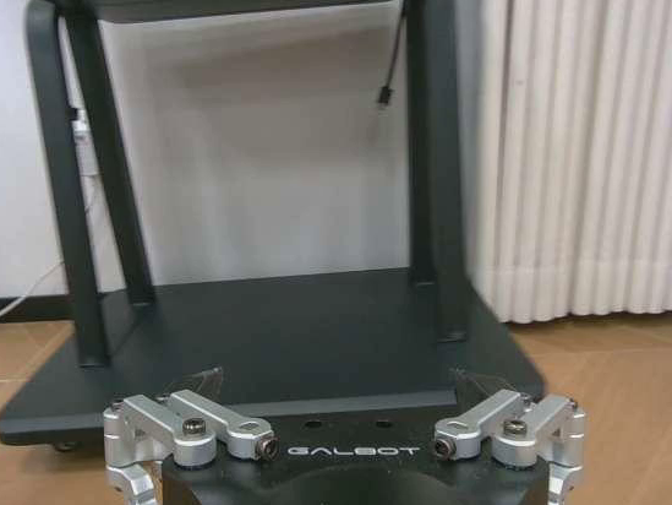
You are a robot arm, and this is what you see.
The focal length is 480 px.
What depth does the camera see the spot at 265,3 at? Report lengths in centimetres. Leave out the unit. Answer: 72.7
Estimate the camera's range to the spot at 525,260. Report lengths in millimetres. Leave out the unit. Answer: 821
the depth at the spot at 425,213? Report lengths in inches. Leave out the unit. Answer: 32.8
